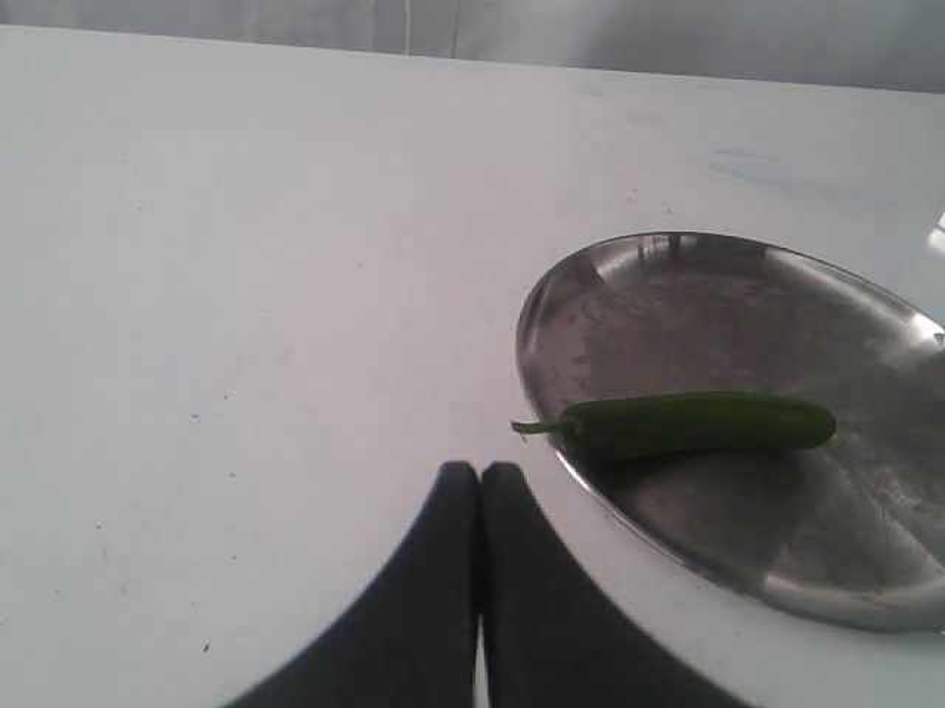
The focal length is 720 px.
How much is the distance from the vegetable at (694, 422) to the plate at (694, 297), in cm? 13
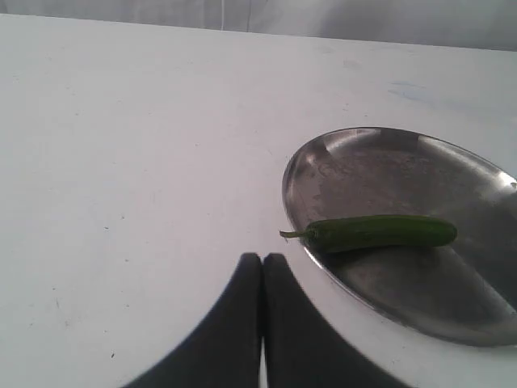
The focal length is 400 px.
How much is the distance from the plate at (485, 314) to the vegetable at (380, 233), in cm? 9
